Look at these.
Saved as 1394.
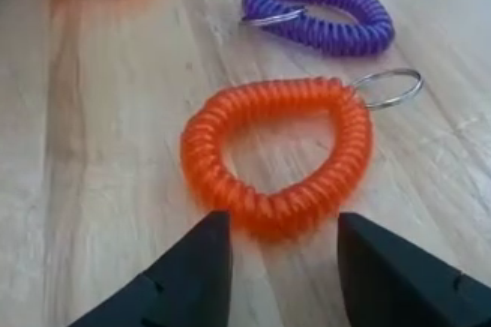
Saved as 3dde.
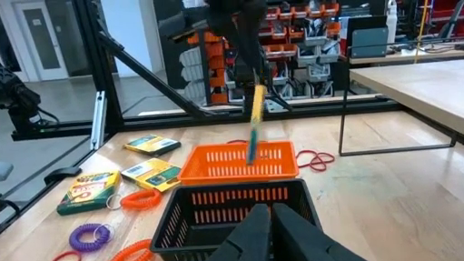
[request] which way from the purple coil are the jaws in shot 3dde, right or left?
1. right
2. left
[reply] 1. right
